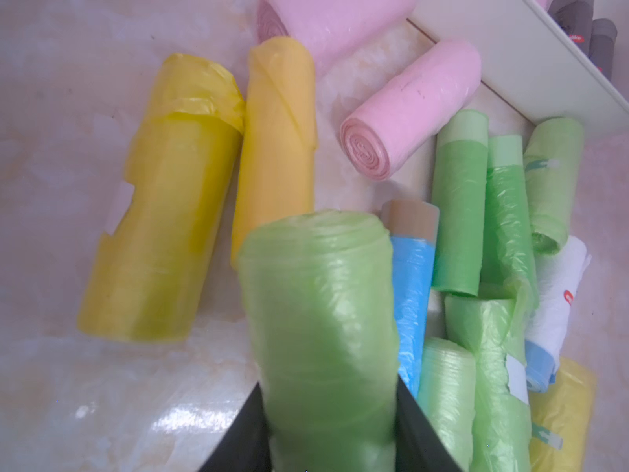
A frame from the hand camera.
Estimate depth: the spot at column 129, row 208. 12.4 cm
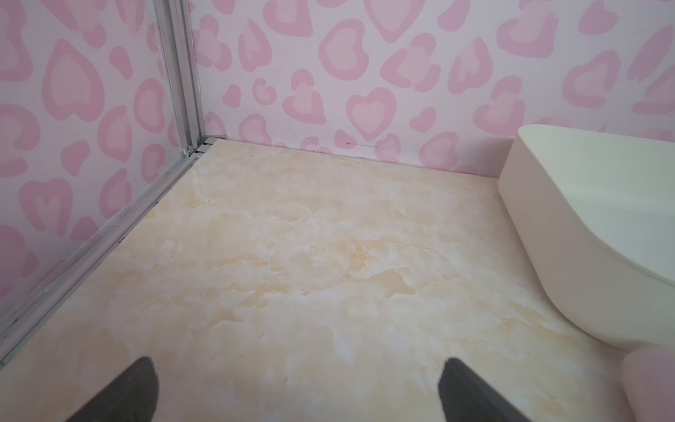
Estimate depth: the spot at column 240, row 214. 31.4 cm
